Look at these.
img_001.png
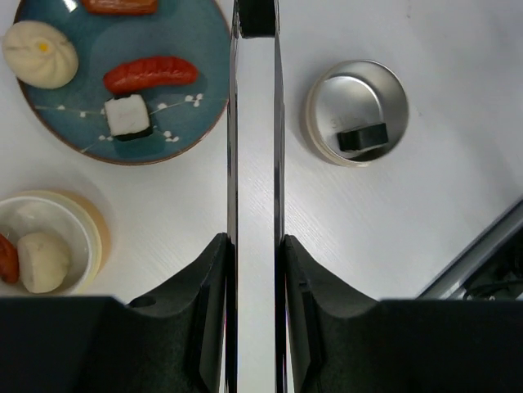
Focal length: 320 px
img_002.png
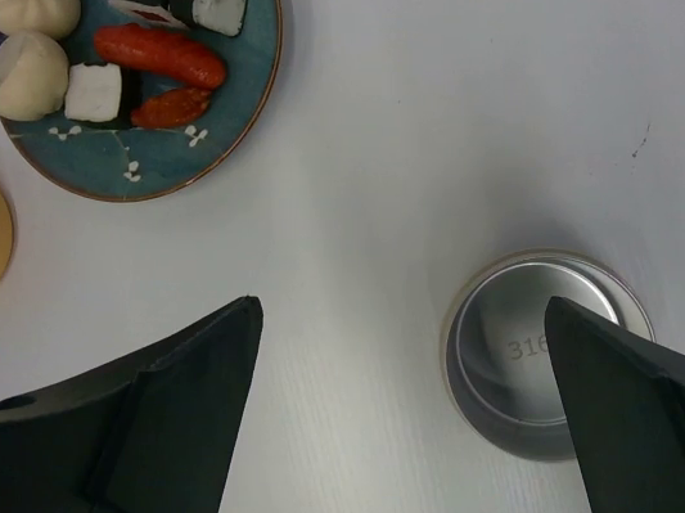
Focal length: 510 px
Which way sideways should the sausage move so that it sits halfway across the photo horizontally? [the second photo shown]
right
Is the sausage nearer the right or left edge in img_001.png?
left
